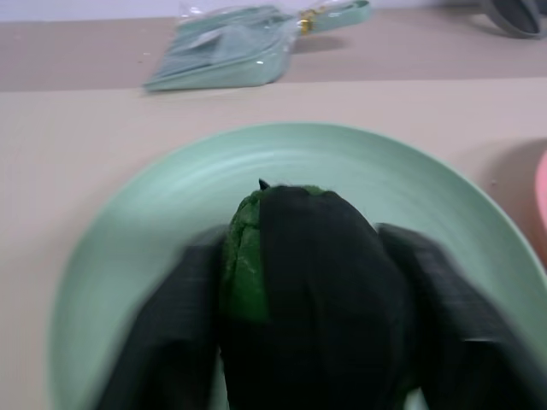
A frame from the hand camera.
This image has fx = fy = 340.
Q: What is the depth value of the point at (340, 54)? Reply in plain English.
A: Relative to the camera, the point at (340, 54) sits at a depth of 340 mm.
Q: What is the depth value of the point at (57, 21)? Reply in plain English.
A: Relative to the camera, the point at (57, 21) sits at a depth of 446 mm.
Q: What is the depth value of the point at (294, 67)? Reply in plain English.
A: Relative to the camera, the point at (294, 67) sits at a depth of 322 mm.
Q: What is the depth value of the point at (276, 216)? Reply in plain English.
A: Relative to the camera, the point at (276, 216) sits at a depth of 72 mm.
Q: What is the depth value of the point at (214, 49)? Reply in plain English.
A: Relative to the camera, the point at (214, 49) sits at a depth of 327 mm.
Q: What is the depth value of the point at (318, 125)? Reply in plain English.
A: Relative to the camera, the point at (318, 125) sits at a depth of 219 mm.
